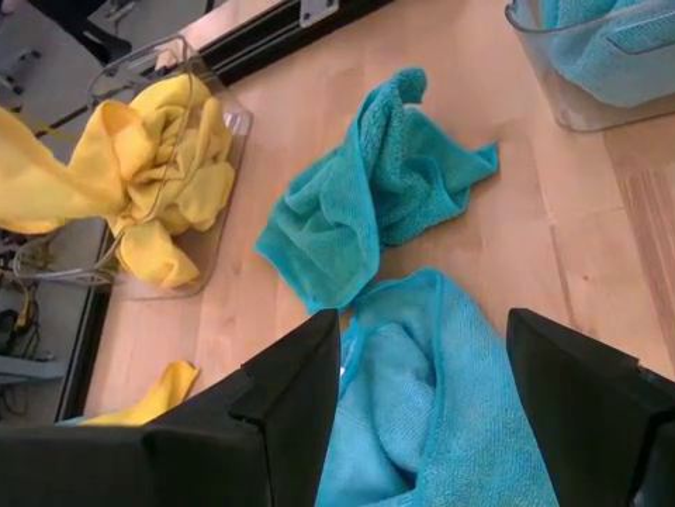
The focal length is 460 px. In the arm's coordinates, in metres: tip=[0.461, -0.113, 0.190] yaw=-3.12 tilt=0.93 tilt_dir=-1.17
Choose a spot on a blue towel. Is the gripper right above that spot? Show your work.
Blue towel: pixel (414, 409)
Where the gripper would land: (549, 431)
Error right in the picture: about -0.067 m
Error up in the picture: about 0.012 m
Picture right, in the arm's axes = (cos(yaw), sin(yaw)) = (cos(-3.12), sin(-3.12)) = (-1.000, -0.022)
Picture up, in the arm's axes = (-sin(yaw), cos(yaw)) = (0.022, -1.000)
Move = error right * picture right + error up * picture up = -0.067 * (-1.000, -0.022) + 0.012 * (0.022, -1.000) = (0.067, -0.011) m
Goal = tip + move = (0.461, -0.113) + (0.067, -0.011) = (0.528, -0.124) m
Length of the move = sqrt(0.067^2 + (-0.011)^2) = 0.068 m
Lined up (within 0.02 m)? 0.068 >= 0.02, so no
